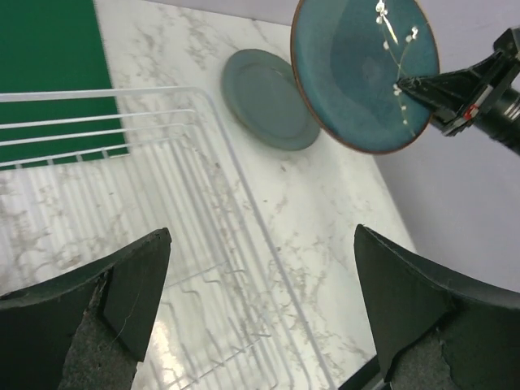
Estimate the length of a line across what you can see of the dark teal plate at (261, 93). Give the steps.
True size: about 21.2 cm
Edges: (242, 50), (289, 150)
Size in the image = sqrt((289 - 242)^2 + (150 - 50)^2) = 110 px
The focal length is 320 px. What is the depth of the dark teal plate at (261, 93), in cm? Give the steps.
Distance from the camera = focal length * true size / size in the image = 320 * 21.2 / 110 = 61.7 cm
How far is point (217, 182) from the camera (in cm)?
49.3
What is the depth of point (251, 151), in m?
0.550
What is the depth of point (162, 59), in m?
0.517
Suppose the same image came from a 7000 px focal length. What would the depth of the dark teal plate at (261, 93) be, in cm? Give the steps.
Distance from the camera = focal length * true size / size in the image = 7000 * 21.2 / 110 = 1349.1 cm
